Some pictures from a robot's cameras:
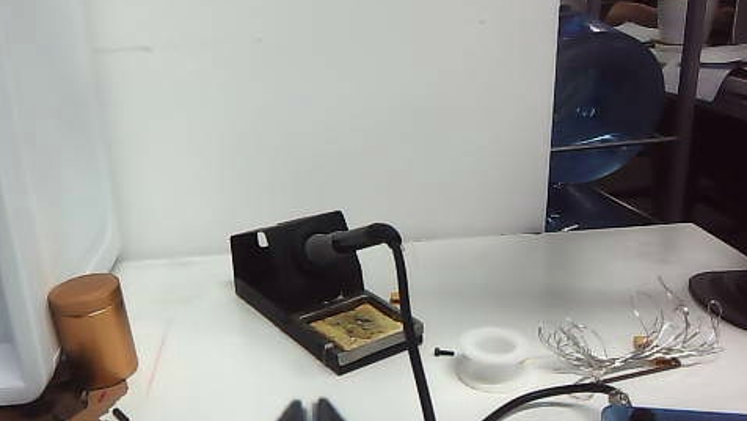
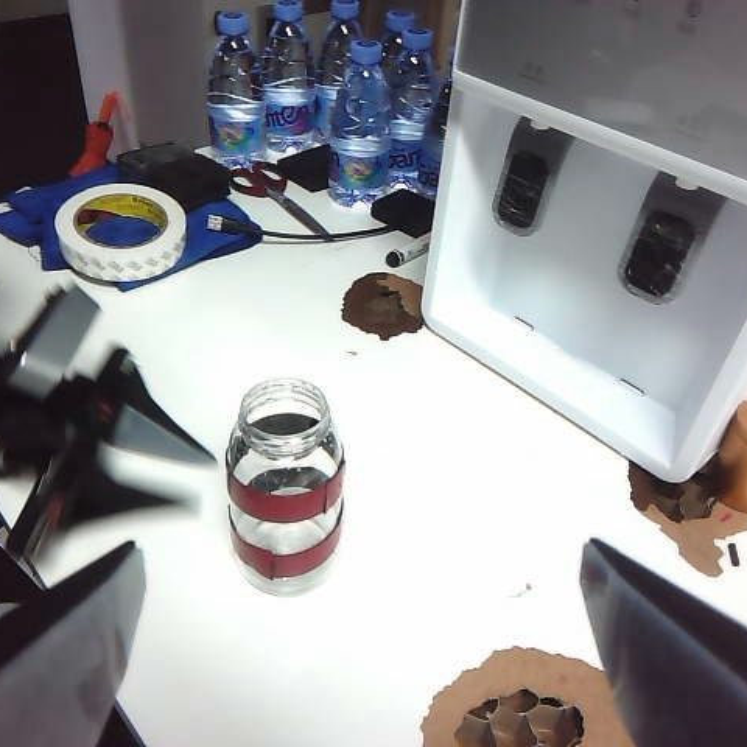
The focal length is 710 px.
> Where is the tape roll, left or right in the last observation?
left
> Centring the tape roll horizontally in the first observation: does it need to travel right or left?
left
